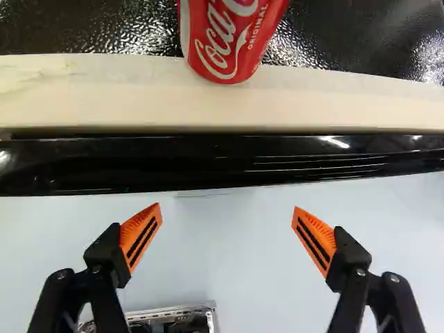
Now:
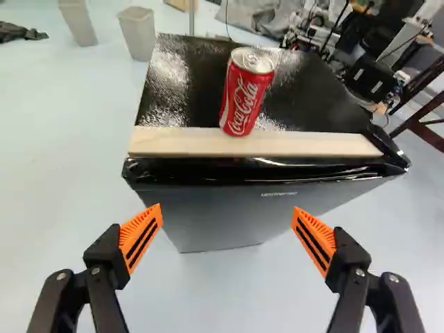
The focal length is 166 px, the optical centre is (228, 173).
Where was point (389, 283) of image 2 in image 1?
on the gripper
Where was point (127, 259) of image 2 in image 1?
on the gripper
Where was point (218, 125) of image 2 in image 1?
[181, 53]
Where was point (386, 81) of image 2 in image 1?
out of view
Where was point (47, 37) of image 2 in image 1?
out of view
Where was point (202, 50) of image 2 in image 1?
out of view
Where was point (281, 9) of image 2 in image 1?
out of view
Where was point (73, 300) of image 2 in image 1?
on the gripper
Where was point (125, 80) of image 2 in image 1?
out of view
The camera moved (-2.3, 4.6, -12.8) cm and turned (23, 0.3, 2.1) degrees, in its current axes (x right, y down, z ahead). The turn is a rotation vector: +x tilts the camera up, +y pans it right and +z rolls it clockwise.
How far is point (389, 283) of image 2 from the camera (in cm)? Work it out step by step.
Match in image 1: it moves with the camera, so can't triangulate
Estimated depth ≈ 9.4 cm
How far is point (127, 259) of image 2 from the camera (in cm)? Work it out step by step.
Match in image 1: it moves with the camera, so can't triangulate
Estimated depth ≈ 11.9 cm
